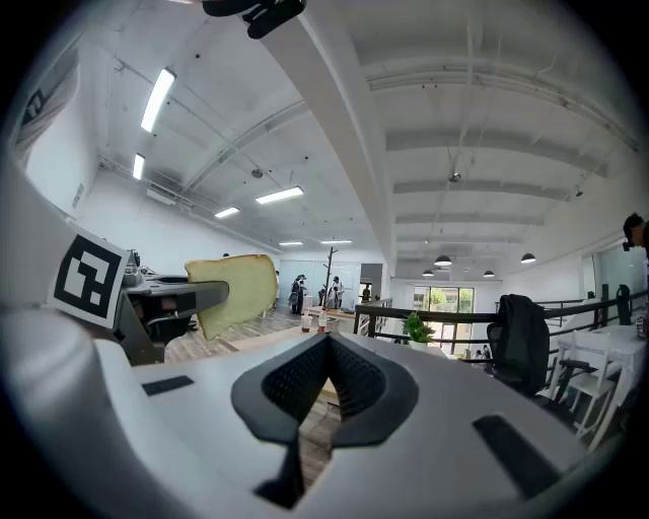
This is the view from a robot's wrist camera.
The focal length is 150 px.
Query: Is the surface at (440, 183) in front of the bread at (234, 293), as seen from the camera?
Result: No
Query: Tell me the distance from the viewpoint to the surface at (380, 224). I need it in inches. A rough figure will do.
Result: 89
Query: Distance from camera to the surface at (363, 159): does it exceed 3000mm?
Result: No
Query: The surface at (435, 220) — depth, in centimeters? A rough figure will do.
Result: 423
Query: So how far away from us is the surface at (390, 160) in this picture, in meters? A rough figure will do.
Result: 2.74
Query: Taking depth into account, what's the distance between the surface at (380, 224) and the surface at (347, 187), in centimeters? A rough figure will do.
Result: 207
